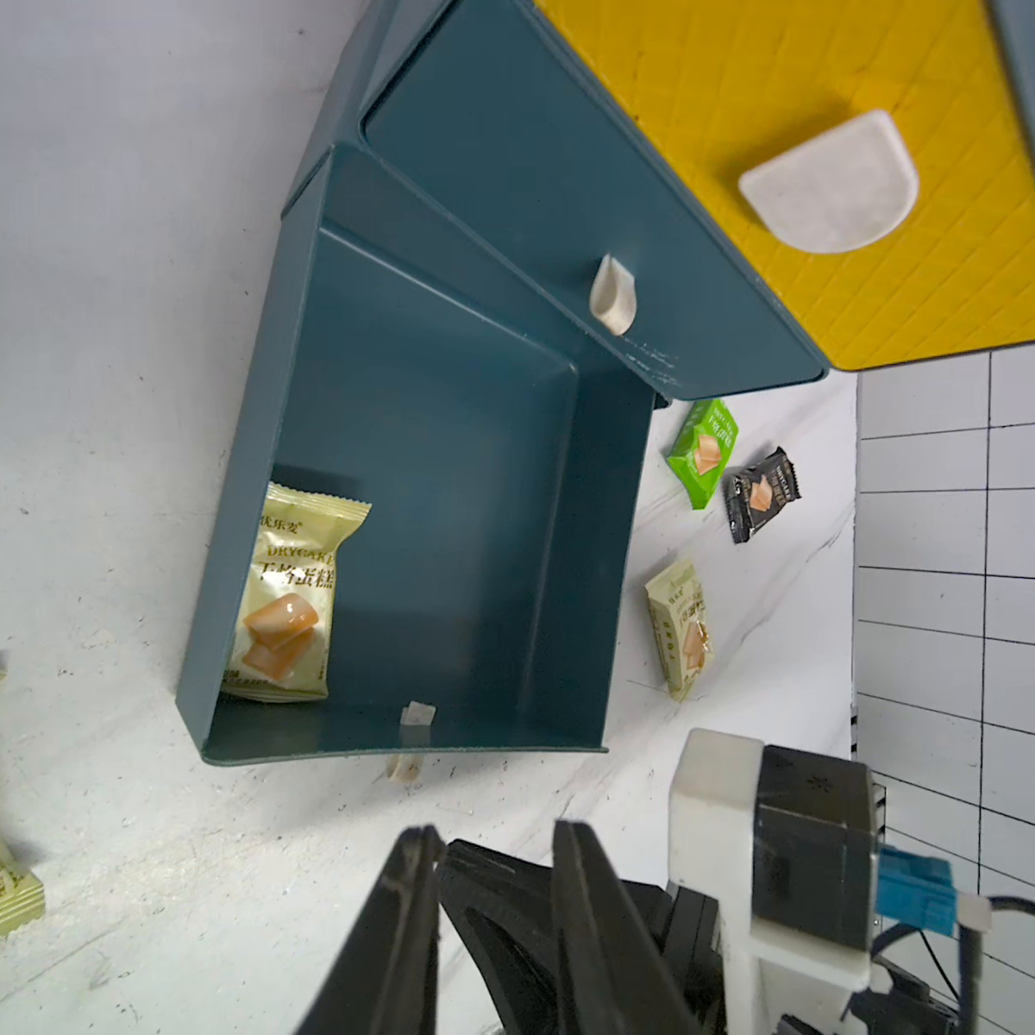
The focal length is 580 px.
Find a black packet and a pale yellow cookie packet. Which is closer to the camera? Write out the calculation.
Black packet: at (760, 486), depth: about 47.2 cm
Pale yellow cookie packet: at (674, 587), depth: about 41.1 cm
Depths: 41.1 < 47.2
Answer: pale yellow cookie packet
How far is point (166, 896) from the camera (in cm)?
22.9
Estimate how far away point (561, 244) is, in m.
0.181
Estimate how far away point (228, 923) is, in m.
0.244
